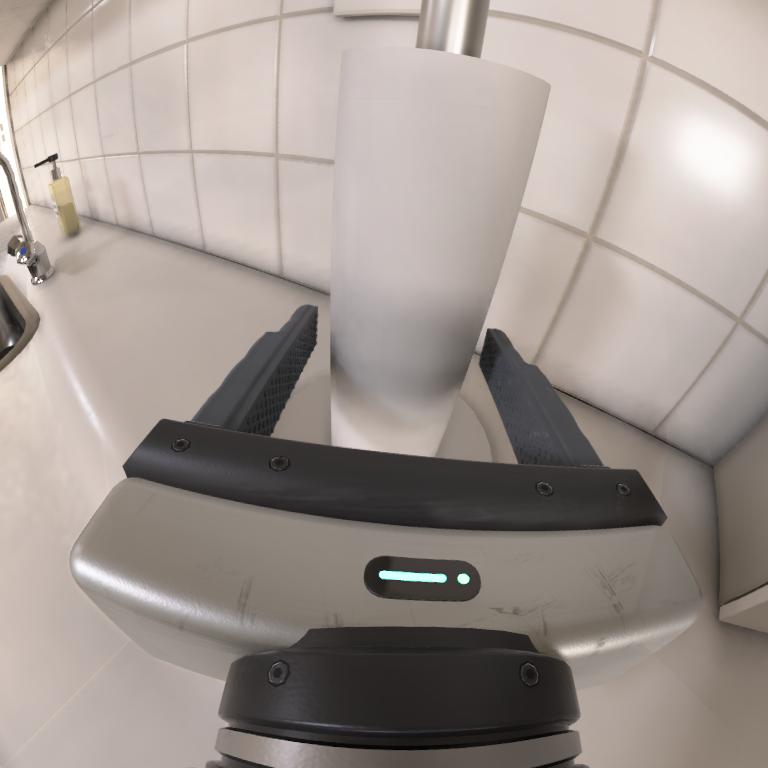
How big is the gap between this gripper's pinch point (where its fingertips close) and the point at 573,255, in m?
0.167

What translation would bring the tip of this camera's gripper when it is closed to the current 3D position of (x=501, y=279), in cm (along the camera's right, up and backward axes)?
(9.3, 6.4, -9.2)

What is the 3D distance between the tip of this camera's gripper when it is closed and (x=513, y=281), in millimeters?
148

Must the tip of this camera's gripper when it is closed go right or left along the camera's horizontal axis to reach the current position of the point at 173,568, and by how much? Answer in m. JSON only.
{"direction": "left", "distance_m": 0.043}

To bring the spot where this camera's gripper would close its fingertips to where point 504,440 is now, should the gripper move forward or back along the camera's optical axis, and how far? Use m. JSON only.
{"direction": "forward", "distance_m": 0.083}

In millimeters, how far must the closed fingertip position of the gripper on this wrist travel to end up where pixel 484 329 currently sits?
162

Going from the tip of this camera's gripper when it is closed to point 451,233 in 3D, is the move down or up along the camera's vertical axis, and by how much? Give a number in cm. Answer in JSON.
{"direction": "up", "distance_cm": 1.9}

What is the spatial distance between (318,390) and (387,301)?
0.170 metres

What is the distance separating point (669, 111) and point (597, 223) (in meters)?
0.110

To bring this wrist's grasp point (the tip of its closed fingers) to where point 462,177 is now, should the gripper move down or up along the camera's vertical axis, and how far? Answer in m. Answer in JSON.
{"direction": "up", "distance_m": 0.032}

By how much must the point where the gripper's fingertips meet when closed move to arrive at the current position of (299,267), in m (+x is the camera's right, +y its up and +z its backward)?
(-0.109, 0.109, -0.196)

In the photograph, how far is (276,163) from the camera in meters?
0.323

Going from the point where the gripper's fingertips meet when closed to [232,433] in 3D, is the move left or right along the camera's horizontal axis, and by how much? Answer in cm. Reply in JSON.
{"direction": "left", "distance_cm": 4.5}

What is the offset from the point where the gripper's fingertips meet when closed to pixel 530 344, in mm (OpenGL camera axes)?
(129, 9, -118)

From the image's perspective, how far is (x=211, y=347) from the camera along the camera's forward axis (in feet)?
1.086

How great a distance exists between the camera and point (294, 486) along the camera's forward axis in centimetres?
6.8

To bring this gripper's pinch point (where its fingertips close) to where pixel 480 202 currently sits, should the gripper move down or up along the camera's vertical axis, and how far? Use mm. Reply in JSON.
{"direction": "up", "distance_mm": 27}

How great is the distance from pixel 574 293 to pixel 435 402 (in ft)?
0.625

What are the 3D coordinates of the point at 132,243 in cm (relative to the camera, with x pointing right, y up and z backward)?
(-43.7, 24.4, -49.1)

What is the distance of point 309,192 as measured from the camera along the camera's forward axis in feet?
1.080
